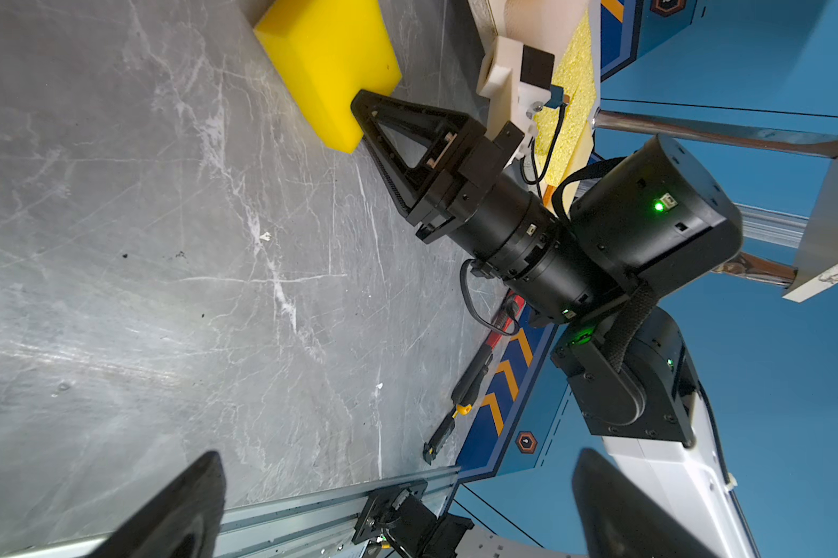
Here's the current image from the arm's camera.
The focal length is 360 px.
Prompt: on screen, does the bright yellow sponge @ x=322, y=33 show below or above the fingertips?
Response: The bright yellow sponge @ x=322, y=33 appears above the fingertips in the image.

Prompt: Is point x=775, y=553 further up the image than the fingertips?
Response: No.

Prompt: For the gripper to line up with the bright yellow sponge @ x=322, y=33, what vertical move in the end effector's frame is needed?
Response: Just 0.106 m up.

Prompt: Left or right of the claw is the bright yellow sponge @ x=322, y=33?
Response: That's left.

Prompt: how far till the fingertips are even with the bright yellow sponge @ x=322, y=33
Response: The bright yellow sponge @ x=322, y=33 is 0.169 m ahead.

